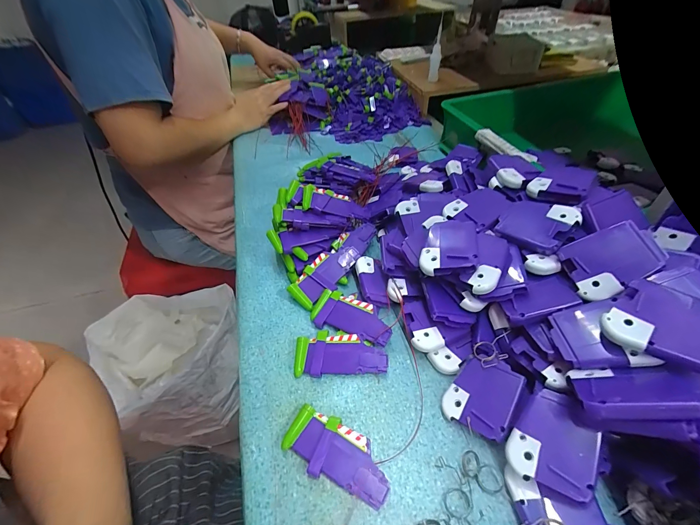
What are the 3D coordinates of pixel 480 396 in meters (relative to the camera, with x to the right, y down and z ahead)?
(0.108, 0.111, 0.259)

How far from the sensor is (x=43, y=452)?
245mm

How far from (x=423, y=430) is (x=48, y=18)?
0.740 meters

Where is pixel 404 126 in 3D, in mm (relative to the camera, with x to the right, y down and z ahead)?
(110, -276, 640)

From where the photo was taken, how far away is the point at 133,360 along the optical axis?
0.744m

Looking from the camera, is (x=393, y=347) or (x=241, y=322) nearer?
(x=393, y=347)

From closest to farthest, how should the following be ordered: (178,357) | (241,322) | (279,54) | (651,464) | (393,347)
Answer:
(651,464) < (393,347) < (241,322) < (178,357) < (279,54)

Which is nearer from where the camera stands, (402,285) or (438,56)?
(402,285)

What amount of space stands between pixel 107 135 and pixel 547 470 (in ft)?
2.383

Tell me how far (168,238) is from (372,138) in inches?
19.84

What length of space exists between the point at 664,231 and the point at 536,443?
201 millimetres

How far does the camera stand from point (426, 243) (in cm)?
30.9

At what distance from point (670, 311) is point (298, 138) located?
587mm

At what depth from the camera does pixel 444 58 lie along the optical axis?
2.323 ft

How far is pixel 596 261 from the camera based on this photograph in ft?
0.835

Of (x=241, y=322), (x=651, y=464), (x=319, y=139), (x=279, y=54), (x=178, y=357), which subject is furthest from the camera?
(x=279, y=54)

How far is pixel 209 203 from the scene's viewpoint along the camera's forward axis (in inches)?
27.25

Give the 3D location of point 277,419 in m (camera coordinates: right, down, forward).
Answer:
(-0.064, 0.138, 0.275)

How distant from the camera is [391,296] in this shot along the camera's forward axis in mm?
332

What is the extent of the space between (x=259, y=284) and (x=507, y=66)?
2.147 ft

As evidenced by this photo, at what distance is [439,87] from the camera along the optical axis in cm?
63.6

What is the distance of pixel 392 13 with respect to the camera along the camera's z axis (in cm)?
107.5
